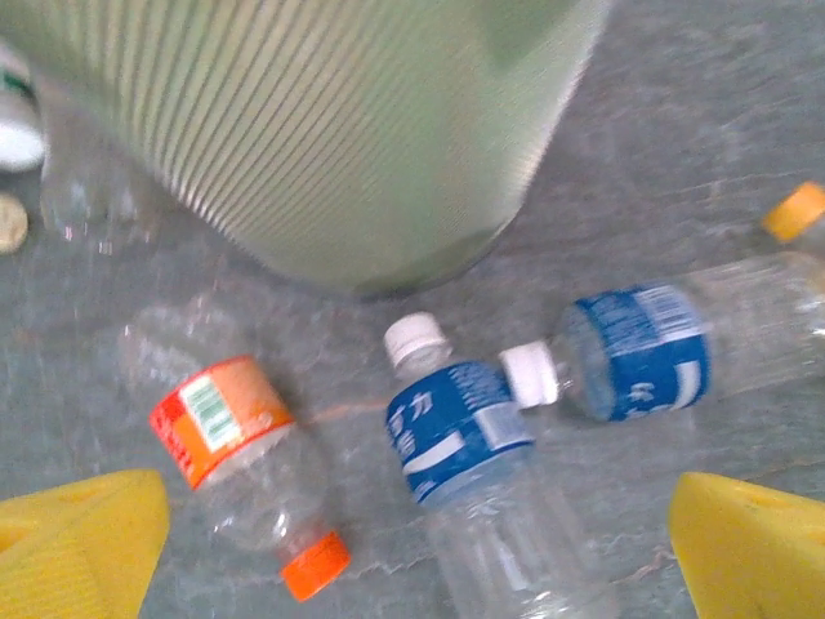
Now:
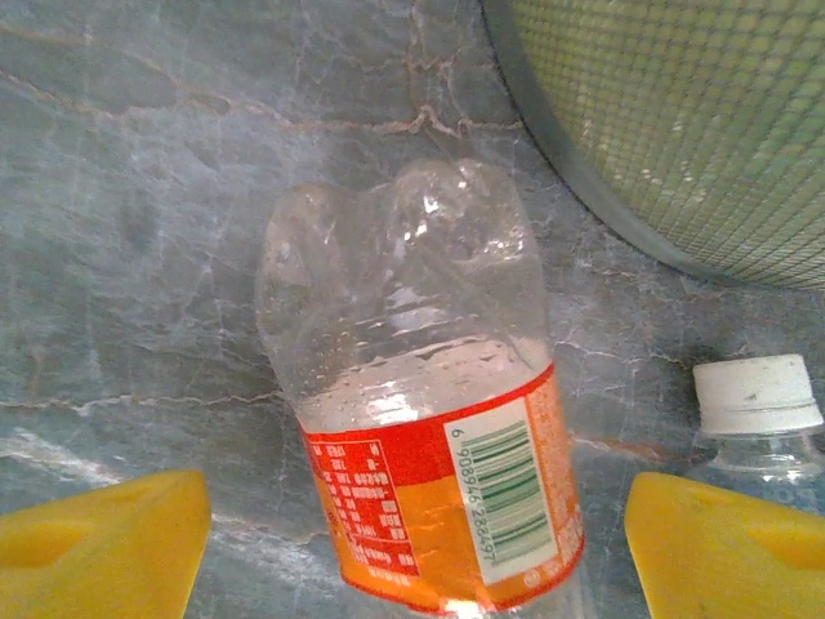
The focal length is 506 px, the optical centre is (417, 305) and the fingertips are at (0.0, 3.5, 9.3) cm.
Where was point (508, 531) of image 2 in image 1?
[215, 426]
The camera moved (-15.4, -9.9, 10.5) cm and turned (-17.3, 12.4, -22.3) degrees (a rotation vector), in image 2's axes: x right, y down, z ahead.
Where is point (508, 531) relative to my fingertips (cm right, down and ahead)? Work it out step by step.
Same point in image 1: (215, 426)
Lens distortion: small
Without the rotation = (215, 426) rotated by (17.3, -12.4, 22.3) degrees = (71, 160)
Shift in x = 71 - 508 = -437 px
Pixels from centre = 71 - 417 = -346 px
Depth = (focal length * move right - pixels from centre * move ahead) / shift = (506 * (-15.4) - (-346) * 10.5) / (-437) = (-7792.4 - (-3633)) / (-437) = -4159.4 / (-437) = 9.5 cm
Right of the camera = (x - centre x) * depth / focal length = (508 - 417) * 9.5 / 506 = 1.7 cm
Down from the camera = (y - centre y) * depth / focal length = (531 - 305) * 9.5 / 506 = 4.2 cm
From the fingertips = (right, down, depth) - fingertips = (1.7, 4.2, 9.5) - (0.0, 3.5, 9.3) = (1.7, 0.7, 0.2) cm
Between the fingers? yes
